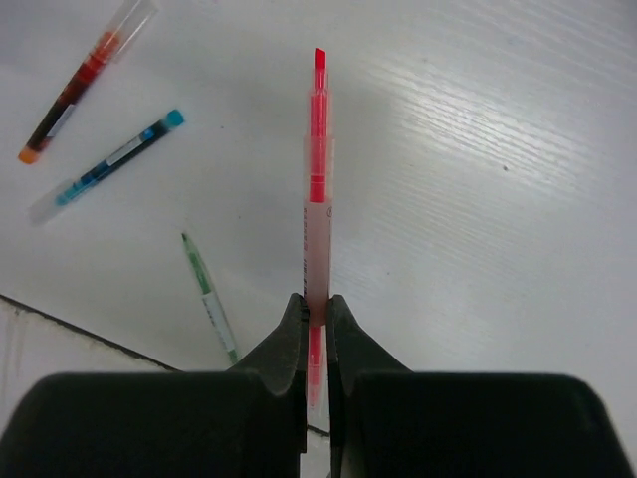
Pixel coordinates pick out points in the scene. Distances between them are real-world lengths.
- Length of the straight line joining the point at (428, 315) and the point at (18, 326)? Roughly is fine. Say it as you would aloud.
- thirty-two centimetres
- Give me the depth of the point at (301, 114). Roughly is fine. Say it as you would aloud.
- twenty-four centimetres
- Is distance camera to the point at (352, 146) smaller than 50 centimetres?
- yes
- Measure how far the point at (301, 114) and the point at (195, 142) are from each other. Roughly is fine. Say it as you would aloud.
- seven centimetres
- Please tell me the depth of the point at (18, 326) as seen from the camera. Roughly is fine. Say it as you would aloud.
- thirty-one centimetres
- camera to the point at (263, 147) distance pls
Roughly is fine. Say it as you would aloud.
- twenty-five centimetres
- Give the depth of the point at (494, 312) relative to the camera. Roughly is fine. Say it as you would aloud.
- twenty-six centimetres
- I'm wondering how far the point at (352, 146) is from the point at (494, 312). Roughly is fine. Say it as you would aloud.
- fourteen centimetres
